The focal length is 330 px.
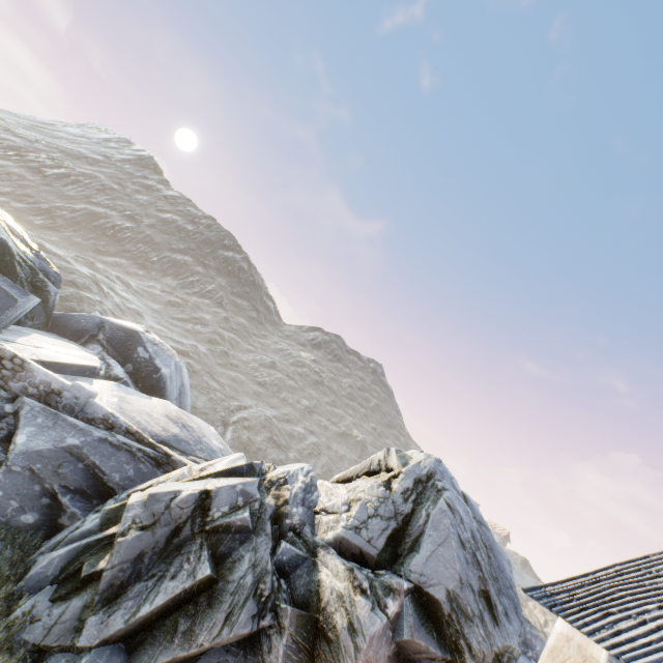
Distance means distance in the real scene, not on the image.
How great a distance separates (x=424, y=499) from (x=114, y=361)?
17509 mm

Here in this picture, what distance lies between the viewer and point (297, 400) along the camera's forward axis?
207 ft

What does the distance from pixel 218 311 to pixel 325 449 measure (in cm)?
4360

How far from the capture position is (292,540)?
779 centimetres

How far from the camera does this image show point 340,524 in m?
7.67

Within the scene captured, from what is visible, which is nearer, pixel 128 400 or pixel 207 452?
pixel 128 400

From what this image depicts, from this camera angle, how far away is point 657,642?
6246 mm

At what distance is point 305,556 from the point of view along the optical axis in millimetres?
7465

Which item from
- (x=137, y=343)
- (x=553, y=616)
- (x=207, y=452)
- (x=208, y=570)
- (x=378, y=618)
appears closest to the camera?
(x=378, y=618)

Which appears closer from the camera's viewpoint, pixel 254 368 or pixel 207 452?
pixel 207 452

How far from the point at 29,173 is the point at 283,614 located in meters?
95.5

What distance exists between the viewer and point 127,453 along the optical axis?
1026 cm

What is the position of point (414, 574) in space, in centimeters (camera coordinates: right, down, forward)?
(172, 500, 682)

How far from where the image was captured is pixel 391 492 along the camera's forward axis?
8273 mm

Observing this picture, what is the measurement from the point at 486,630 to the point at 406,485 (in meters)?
2.96

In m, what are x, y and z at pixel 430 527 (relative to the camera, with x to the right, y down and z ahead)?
(2.24, 4.45, 7.51)

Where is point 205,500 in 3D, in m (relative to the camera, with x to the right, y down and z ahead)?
(-3.00, 4.04, 7.91)

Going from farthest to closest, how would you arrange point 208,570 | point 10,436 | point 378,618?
point 10,436, point 208,570, point 378,618

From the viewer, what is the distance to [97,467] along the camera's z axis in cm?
962

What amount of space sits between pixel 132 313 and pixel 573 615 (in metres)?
50.0

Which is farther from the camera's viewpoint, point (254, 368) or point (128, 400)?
point (254, 368)

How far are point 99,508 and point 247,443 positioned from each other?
94.3ft

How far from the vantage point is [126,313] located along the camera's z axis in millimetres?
42156
